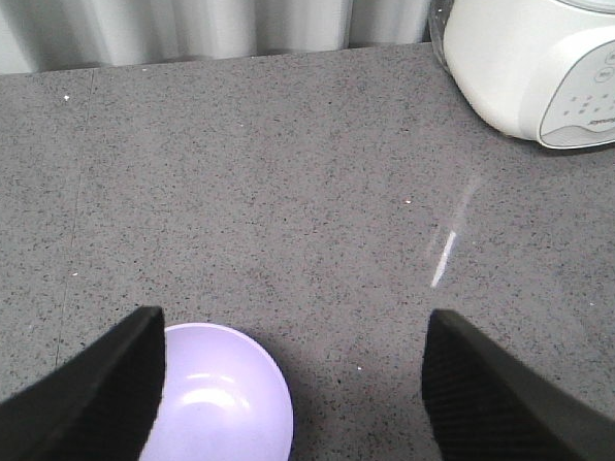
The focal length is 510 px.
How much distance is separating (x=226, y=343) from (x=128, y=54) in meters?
0.407

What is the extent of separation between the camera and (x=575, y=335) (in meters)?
0.433

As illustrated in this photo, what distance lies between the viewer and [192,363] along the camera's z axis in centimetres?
37.6

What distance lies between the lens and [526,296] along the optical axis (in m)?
0.452

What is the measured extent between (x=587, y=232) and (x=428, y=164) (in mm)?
161

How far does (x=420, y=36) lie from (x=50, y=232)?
49.0 cm

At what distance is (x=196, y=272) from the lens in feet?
1.480

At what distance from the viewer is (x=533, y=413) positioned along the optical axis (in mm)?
78

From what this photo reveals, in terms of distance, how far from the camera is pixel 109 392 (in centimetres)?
8.6

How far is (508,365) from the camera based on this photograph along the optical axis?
0.093 meters

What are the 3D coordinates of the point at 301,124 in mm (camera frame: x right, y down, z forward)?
(-6, -118, 564)

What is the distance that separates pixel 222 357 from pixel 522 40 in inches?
14.62

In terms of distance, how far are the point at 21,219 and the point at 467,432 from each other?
1.598ft

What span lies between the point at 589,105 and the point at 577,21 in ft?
0.288

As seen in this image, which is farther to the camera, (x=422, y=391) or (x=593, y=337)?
(x=593, y=337)

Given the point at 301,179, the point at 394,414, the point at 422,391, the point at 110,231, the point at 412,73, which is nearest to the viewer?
the point at 422,391

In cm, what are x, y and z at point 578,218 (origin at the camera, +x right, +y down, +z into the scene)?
(26.1, -1.2, 50.2)

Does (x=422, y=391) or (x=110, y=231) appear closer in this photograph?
(x=422, y=391)

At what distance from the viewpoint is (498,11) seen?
47.1 centimetres

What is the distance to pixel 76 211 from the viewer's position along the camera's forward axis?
0.486 metres

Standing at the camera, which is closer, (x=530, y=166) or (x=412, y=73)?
(x=530, y=166)

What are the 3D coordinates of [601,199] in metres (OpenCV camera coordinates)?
(0.290, -0.031, 0.515)

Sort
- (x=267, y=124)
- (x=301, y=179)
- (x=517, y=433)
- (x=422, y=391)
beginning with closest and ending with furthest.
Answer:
(x=517, y=433) < (x=422, y=391) < (x=301, y=179) < (x=267, y=124)
